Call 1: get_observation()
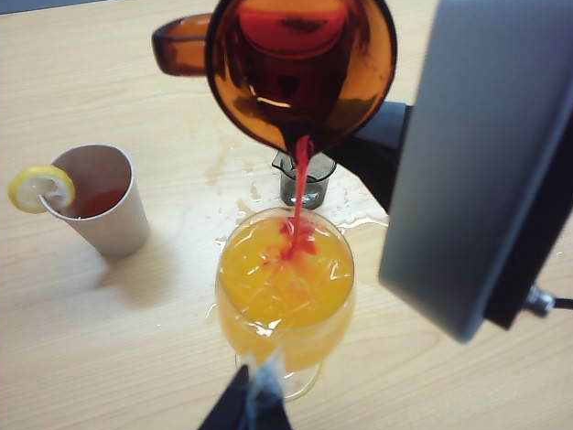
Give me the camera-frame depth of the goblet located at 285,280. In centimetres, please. 19.6 cm
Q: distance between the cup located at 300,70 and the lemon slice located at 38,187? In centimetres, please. 27.1 cm
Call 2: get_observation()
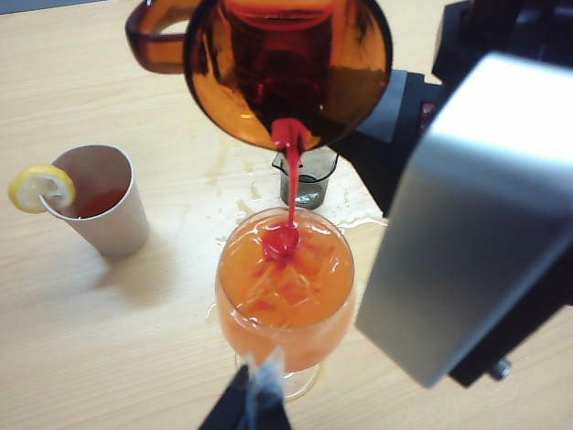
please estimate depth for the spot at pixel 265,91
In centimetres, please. 13.9 cm
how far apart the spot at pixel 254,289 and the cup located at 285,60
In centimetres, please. 10.4 cm
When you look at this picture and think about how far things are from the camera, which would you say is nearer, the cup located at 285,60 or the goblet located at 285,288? The cup
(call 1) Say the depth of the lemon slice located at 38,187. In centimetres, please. 33.1 cm
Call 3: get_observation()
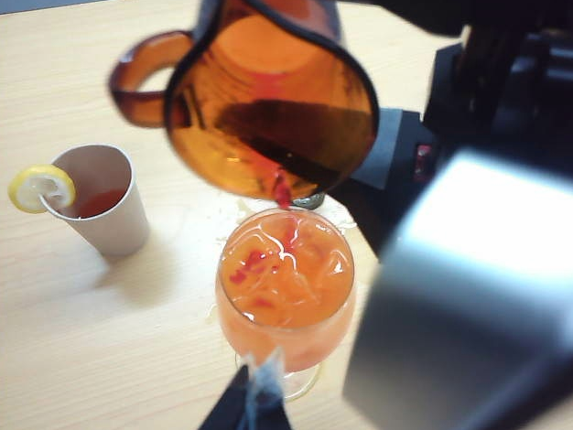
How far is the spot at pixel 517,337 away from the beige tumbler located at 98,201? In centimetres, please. 41.2 cm
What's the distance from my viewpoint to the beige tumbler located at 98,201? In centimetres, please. 40.2 cm
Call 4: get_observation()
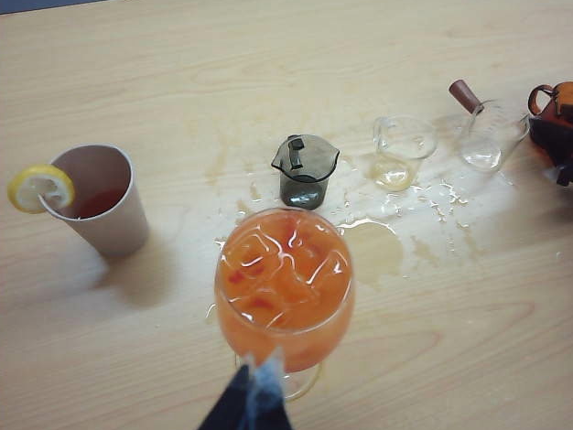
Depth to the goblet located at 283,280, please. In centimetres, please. 19.6 cm
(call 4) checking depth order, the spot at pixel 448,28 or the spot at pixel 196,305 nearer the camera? The spot at pixel 196,305
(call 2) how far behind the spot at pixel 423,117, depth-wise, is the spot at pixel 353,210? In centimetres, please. 28.7 cm
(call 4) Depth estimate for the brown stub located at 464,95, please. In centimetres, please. 48.0 cm
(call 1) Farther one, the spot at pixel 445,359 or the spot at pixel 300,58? The spot at pixel 445,359
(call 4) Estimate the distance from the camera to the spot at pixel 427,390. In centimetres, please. 35.7 cm
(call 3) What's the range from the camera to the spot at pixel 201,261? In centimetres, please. 41.0 cm
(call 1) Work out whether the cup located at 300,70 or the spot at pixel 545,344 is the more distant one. The spot at pixel 545,344
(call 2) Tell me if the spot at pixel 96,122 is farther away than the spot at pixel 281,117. Yes
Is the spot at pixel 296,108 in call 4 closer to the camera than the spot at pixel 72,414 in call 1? No
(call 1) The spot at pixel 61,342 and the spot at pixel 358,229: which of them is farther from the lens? The spot at pixel 358,229
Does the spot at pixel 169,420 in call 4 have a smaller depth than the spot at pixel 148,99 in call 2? Yes
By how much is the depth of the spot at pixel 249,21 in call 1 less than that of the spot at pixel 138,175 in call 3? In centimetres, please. 32.1 cm
